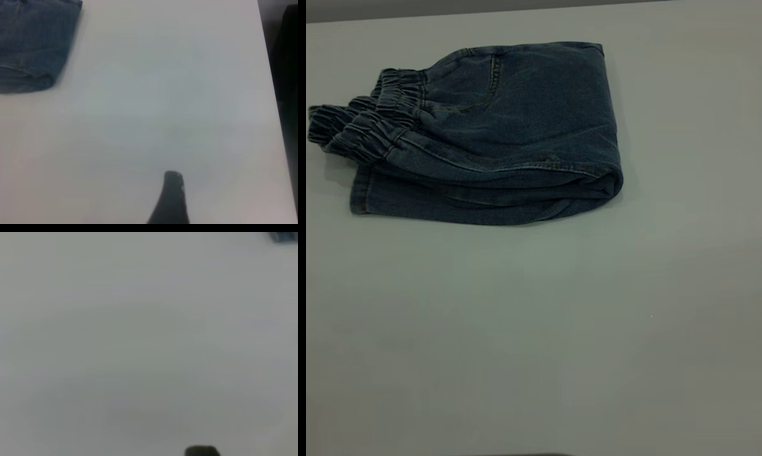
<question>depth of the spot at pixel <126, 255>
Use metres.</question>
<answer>0.483</answer>
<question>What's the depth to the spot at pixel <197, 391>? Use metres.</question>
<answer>0.415</answer>
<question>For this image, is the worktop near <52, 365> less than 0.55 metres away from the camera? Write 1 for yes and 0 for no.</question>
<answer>1</answer>
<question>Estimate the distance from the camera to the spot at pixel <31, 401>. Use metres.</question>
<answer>0.406</answer>
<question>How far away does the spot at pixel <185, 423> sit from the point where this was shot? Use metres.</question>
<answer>0.401</answer>
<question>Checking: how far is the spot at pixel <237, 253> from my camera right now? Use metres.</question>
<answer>0.486</answer>
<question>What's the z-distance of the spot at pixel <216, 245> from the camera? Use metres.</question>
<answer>0.491</answer>
